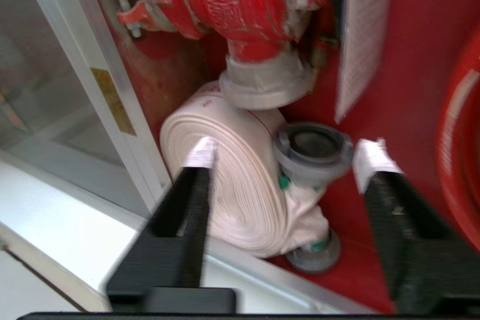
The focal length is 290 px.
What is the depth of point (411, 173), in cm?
38.8
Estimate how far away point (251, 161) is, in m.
0.362
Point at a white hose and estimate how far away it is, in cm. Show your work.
Position in the image: (270, 220)
Edges: (197, 91), (284, 252)
Span in pixels = √((284 − 197)² + (252 − 91)²) = 183 px
Physical span ≈ 28.4 cm
Depth = focal length × physical span / span in pixels = 290 × 28.4 / 183 = 45.0 cm
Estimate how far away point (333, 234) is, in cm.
53.9
